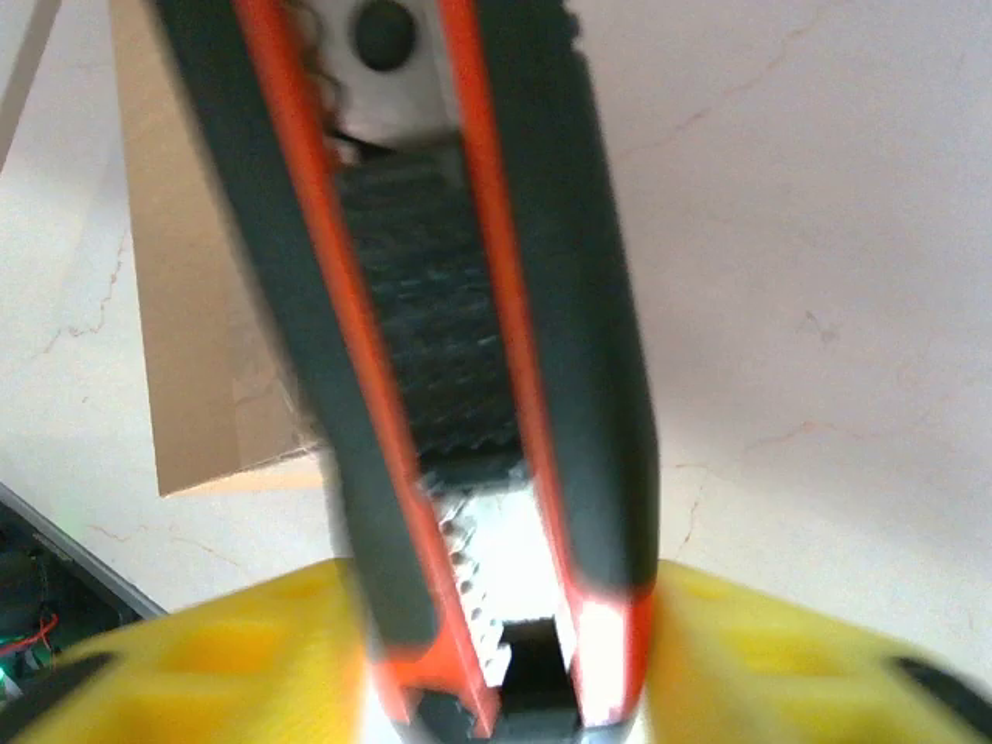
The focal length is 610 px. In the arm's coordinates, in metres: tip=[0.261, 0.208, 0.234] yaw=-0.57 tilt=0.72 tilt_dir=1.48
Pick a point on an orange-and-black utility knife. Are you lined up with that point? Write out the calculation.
Orange-and-black utility knife: at (467, 310)
Spot straight below the gripper: (501, 589)
Error right in the picture ≈ 0.012 m (measured in the arm's xy plane; from this camera angle, the point appears left of the landing spot)
Error up in the picture ≈ 0.034 m
Picture right, in the arm's axes = (cos(yaw), sin(yaw)) = (cos(-0.57), sin(-0.57)) = (0.842, -0.540)
Picture up, in the arm's axes = (-sin(yaw), cos(yaw)) = (0.540, 0.842)
Move = error right × picture right + error up × picture up = 0.012 × (0.842, -0.540) + 0.034 × (0.540, 0.842) = (0.028, 0.022) m
Target = tip + move = (0.261, 0.208) + (0.028, 0.022) = (0.289, 0.230) m
Length of the move = √(0.028² + 0.022²) = 0.036 m
Lined up (within 0.02 m)? 0.036 ≥ 0.02, so no
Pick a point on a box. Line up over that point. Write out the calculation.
Box: at (203, 357)
Spot straight below the gripper: (501, 589)
Error right in the picture ≈ -0.125 m
Error up in the picture ≈ 0.054 m
Picture right, in the arm's axes = (cos(yaw), sin(yaw)) = (cos(-0.57), sin(-0.57)) = (0.842, -0.540)
Picture up, in the arm's axes = (-sin(yaw), cos(yaw)) = (0.540, 0.842)
Move = error right × picture right + error up × picture up = -0.125 × (0.842, -0.540) + 0.054 × (0.540, 0.842) = (-0.076, 0.113) m
Target = tip + move = (0.261, 0.208) + (-0.076, 0.113) = (0.185, 0.321) m
Length of the move = √((-0.076)² + 0.113²) = 0.136 m
Lined up before the move (within 0.02 m)? 0.136 ≥ 0.02, so no
